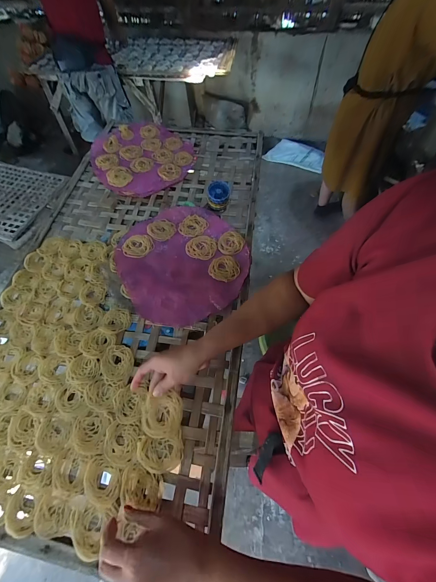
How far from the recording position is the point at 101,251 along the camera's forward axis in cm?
68.6

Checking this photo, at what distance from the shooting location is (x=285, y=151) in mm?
2274

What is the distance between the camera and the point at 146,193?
0.81 m

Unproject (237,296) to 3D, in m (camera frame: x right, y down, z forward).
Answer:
(0.045, 0.013, 0.597)

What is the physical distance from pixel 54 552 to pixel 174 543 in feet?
0.75

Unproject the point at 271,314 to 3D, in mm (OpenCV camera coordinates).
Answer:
(96, 41, 463)

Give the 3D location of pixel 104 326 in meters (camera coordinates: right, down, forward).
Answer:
(-0.255, 0.079, 0.575)

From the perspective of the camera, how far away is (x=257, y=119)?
2.18 meters

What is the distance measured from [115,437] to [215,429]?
0.18 metres

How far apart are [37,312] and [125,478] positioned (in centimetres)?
41.5

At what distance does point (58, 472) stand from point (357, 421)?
1.612 feet

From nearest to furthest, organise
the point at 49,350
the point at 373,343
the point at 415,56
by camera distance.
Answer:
the point at 373,343
the point at 49,350
the point at 415,56

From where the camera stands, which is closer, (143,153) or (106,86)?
(143,153)

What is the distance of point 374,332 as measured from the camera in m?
0.24

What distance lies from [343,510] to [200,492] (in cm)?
27.4

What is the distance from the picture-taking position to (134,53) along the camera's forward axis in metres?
1.83

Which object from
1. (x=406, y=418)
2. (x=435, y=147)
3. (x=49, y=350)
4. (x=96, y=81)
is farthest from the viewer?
(x=96, y=81)

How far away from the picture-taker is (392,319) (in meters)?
0.23

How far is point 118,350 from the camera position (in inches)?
21.56

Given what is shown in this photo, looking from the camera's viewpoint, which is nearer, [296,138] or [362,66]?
[362,66]

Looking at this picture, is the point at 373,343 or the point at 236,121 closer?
the point at 373,343

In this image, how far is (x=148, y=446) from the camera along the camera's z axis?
17.87 inches

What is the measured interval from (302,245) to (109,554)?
1.80 metres
